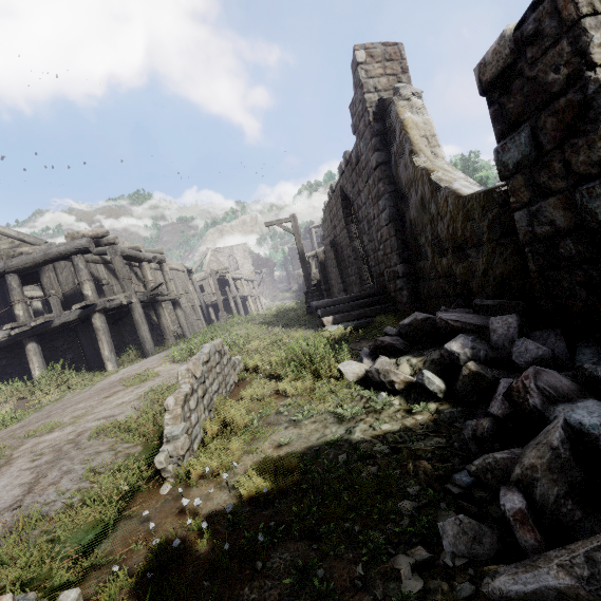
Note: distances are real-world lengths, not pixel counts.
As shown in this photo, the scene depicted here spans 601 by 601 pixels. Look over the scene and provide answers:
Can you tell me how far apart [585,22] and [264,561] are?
4988 mm

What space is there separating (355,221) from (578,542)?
13.1m

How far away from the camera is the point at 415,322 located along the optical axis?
5.33m

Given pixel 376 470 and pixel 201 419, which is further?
pixel 201 419

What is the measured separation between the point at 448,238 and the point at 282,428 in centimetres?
461

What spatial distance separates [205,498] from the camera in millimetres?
3314

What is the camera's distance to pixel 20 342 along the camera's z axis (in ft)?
42.5

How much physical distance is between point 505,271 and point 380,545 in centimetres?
419

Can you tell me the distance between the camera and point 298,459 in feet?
11.6

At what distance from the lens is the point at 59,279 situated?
14.1 meters

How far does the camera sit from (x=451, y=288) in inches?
262

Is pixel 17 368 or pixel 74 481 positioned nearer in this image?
pixel 74 481

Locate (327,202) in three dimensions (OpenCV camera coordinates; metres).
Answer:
(1.40, -4.86, 16.48)

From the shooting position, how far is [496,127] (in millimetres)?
3976

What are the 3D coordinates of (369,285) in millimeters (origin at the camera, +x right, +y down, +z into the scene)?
(2768, -615, 13336)

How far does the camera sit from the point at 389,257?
9.08 meters

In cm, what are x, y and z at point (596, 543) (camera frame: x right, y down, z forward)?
(149, 121, 167)

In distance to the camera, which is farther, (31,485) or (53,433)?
(53,433)

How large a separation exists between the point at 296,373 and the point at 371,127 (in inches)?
249

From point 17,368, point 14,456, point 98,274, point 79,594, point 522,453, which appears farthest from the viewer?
point 98,274

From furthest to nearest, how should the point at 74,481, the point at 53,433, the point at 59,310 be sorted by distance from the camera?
the point at 59,310
the point at 53,433
the point at 74,481

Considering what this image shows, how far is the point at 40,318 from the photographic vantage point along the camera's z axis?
12.4m

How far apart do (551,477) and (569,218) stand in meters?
2.61
